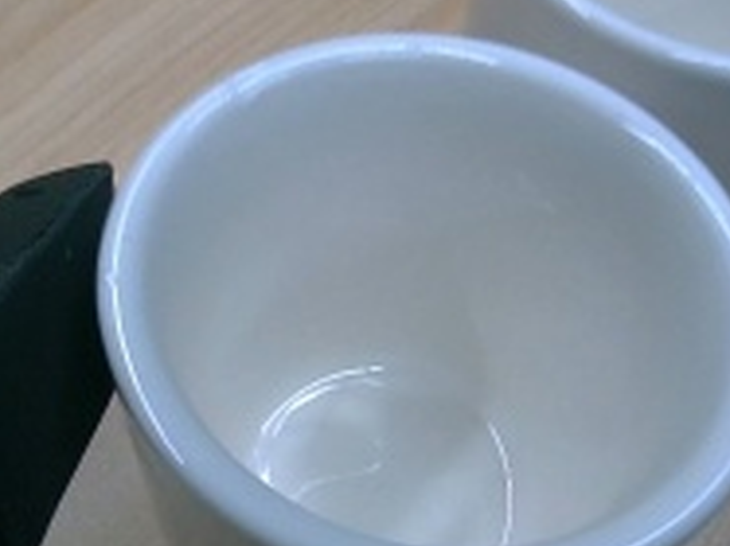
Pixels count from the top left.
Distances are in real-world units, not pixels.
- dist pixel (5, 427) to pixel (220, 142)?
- Approx. 0.036 m
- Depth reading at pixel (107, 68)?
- Approx. 0.191 m
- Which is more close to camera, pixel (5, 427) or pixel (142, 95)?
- Pixel (5, 427)
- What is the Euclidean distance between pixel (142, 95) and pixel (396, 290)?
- Approx. 0.099 m
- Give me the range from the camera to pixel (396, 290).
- Approx. 0.116 m
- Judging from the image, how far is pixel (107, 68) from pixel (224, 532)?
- Approx. 0.153 m
